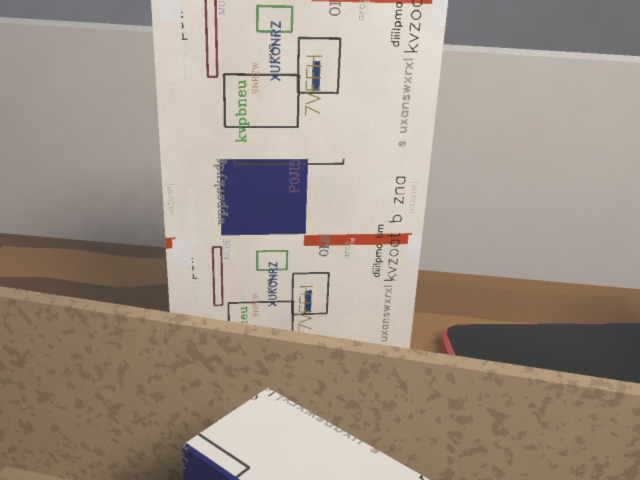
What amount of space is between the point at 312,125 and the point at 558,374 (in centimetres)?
10.1

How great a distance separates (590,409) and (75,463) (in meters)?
0.170

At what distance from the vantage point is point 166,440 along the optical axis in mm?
241

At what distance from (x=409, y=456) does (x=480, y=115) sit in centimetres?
31.3

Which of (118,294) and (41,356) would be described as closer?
(41,356)

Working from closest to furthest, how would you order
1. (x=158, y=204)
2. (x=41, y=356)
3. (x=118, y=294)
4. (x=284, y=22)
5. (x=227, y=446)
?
(x=227, y=446), (x=284, y=22), (x=41, y=356), (x=118, y=294), (x=158, y=204)

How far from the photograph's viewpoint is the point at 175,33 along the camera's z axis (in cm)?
20.7

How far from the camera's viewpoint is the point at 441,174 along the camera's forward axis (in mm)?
508

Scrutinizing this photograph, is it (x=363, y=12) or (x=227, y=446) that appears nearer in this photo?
(x=227, y=446)

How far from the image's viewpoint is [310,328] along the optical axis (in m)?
0.256

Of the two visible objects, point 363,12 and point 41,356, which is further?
point 41,356

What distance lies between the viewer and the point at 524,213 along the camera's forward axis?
51.3 cm

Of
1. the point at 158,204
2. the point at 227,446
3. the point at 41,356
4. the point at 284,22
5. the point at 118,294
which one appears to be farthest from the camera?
the point at 158,204

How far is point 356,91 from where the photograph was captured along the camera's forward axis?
0.221 meters

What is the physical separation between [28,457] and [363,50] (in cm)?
18.0

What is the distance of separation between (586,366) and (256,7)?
21.5 centimetres

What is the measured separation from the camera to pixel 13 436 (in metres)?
0.255

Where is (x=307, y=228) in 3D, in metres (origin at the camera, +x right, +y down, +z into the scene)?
(-0.004, -0.004, 0.239)

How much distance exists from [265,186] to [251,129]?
1.9 cm

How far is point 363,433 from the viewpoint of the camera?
22.2cm

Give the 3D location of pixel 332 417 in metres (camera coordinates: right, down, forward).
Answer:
(0.004, 0.054, 0.222)

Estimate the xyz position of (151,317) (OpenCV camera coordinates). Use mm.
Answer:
(-51, 23, 222)

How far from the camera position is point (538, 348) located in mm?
334
